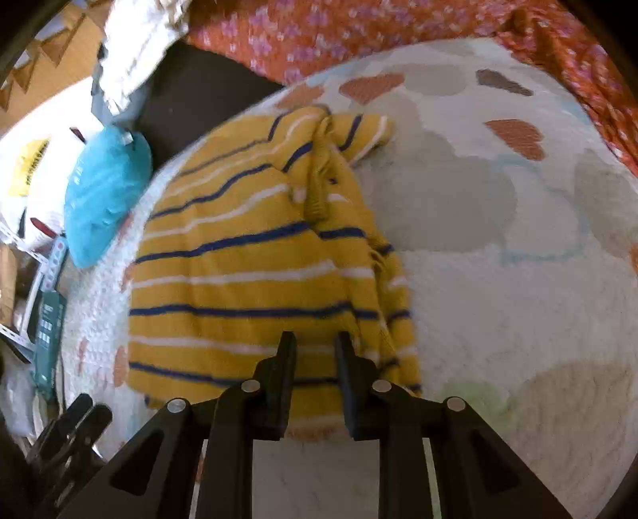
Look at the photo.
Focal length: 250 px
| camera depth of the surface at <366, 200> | 17.5 cm |
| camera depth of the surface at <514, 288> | 10.7 cm |
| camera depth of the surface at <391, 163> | 17.7 cm |
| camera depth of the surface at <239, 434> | 5.5 cm |
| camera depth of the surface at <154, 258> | 16.0 cm |
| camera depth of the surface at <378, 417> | 6.7 cm |
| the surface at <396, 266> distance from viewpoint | 13.7 cm |
